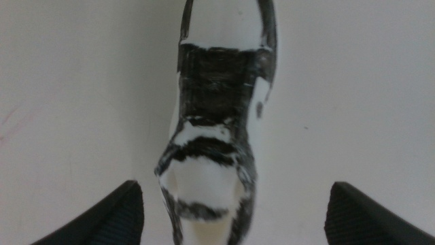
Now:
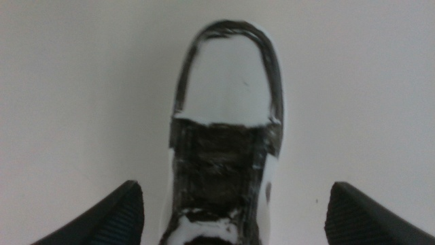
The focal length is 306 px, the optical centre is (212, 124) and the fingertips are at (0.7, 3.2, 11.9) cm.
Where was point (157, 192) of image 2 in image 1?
[169, 117]
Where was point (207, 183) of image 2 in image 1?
[207, 97]
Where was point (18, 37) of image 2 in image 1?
out of view
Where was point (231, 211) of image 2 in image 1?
[225, 118]
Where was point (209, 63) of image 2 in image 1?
out of view
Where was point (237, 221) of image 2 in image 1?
[230, 126]
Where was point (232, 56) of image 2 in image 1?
out of view
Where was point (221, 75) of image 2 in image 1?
[219, 6]
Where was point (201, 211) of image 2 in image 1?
[201, 118]
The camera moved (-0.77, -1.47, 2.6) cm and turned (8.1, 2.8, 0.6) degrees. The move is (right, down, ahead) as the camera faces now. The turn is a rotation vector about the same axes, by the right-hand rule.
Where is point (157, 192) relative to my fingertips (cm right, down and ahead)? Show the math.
In image 1: (169, 117)
Lens distortion: small
Without the rotation = (169, 117) rotated by (-8.1, -2.8, -0.6) degrees = (153, 161)
Shift in y = 161 - 192 = -31 px
Pixels from centre = 161 - 124 = 37 px
Depth = (focal length × move down - pixels from centre × move ahead) / shift = (306 × (-1.47) - 37 × 2.6) / (-31) = (-449.82 - 96.2) / (-31) = -546.02 / (-31) = 17.6 cm
Right of the camera = (x - centre x) × depth / focal length = (157 - 212) × 17.6 / 306 = -3.2 cm
Down from the camera = (y - centre y) × depth / focal length = (192 - 124) × 17.6 / 306 = 3.9 cm
Offset = (right, down, depth) - fingertips = (-3.2, 3.9, 17.6) - (0.7, 3.2, 11.9) = (-3.9, 0.7, 5.7) cm
If I closed now, would that point be between the fingertips? no
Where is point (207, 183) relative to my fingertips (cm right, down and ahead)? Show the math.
In image 1: (207, 97)
Lens distortion: small
Without the rotation = (207, 97) rotated by (-8.1, -2.8, -0.6) degrees = (192, 140)
Shift in y = 140 - 183 = -43 px
Pixels from centre = 140 - 124 = 16 px
Depth = (focal length × move down - pixels from centre × move ahead) / shift = (306 × (-1.47) - 16 × 2.6) / (-43) = (-449.82 - 41.6) / (-43) = -491.42 / (-43) = 11.4 cm
Right of the camera = (x - centre x) × depth / focal length = (207 - 212) × 11.4 / 306 = -0.2 cm
Down from the camera = (y - centre y) × depth / focal length = (183 - 124) × 11.4 / 306 = 2.2 cm
Offset = (right, down, depth) - fingertips = (-0.2, 2.2, 11.4) - (0.7, 3.2, 11.9) = (-0.9, -1.0, -0.5) cm
If I closed now, would that point be between the fingertips? maybe
